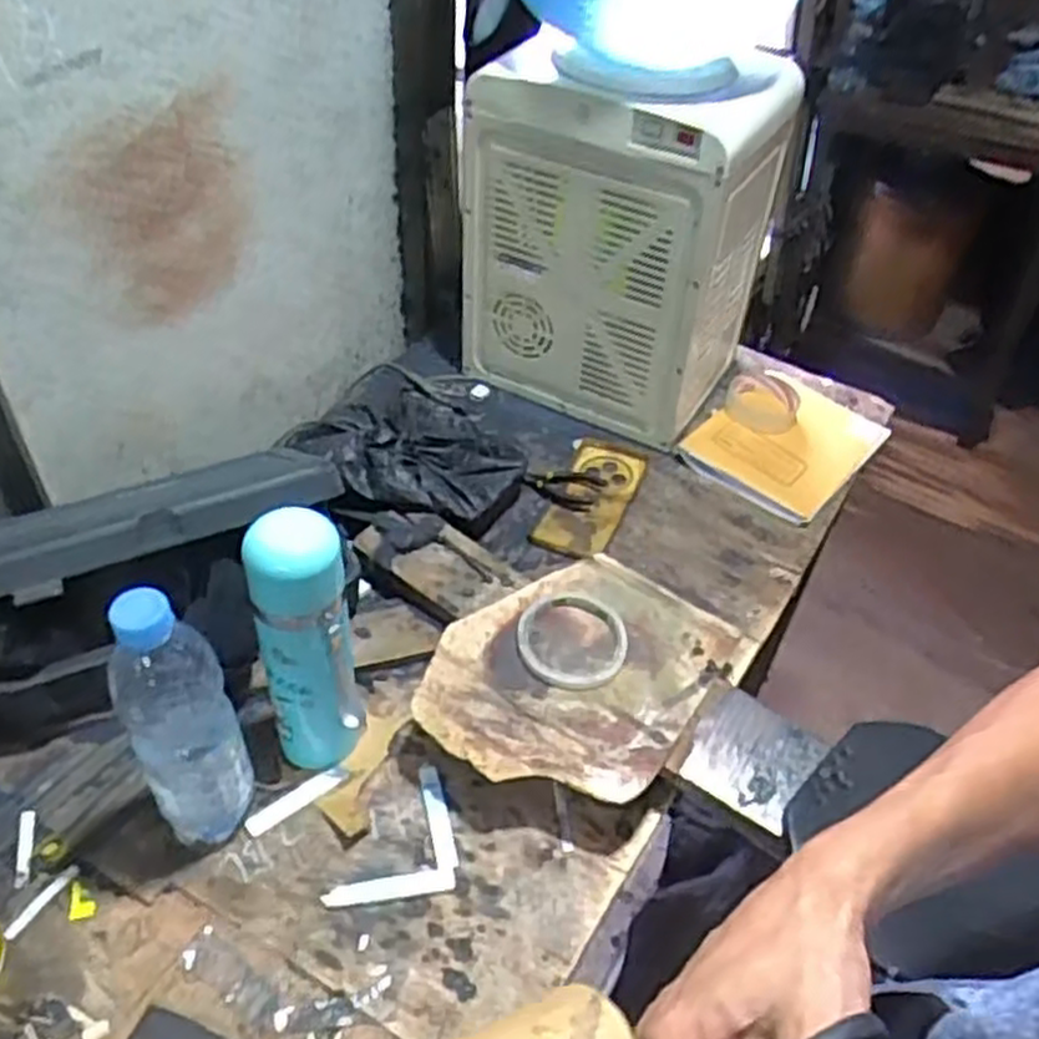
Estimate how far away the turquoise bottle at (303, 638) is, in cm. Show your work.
Endpoints: (284, 507), (328, 769)
Actual size ≈ 19.3 cm
Size in pixels = sqrt((328 - 284)^2 + (769 - 507)^2) = 266 px
Focal length ≈ 920 px
Distance from the camera = focal length * actual size / size in pixels = 920 * 19.3 / 266 = 66.8 cm
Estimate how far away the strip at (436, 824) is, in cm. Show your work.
Endpoints: (435, 767), (327, 907)
Actual size ≈ 13.1 cm
Size in pixels = sqrt((435 - 327)^2 + (907 - 767)^2) = 177 px
Distance from the camera = focal length * actual size / size in pixels = 920 * 13.1 / 177 = 68.1 cm
